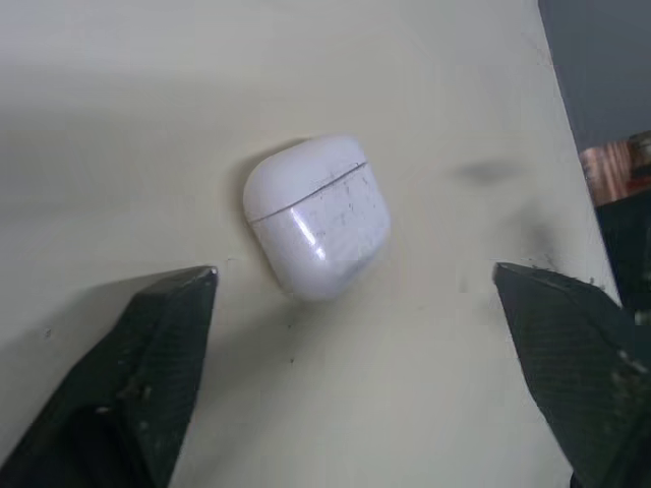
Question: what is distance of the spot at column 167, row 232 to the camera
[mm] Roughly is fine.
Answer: 93 millimetres.

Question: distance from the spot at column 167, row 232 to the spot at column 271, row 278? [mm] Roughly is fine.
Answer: 32 millimetres.

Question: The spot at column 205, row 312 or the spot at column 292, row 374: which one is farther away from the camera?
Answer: The spot at column 292, row 374.

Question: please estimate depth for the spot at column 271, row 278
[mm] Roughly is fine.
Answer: 113 millimetres.

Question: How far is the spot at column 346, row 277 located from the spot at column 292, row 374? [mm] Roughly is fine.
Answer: 31 millimetres.

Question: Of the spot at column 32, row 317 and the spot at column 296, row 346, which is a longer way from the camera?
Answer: The spot at column 296, row 346.

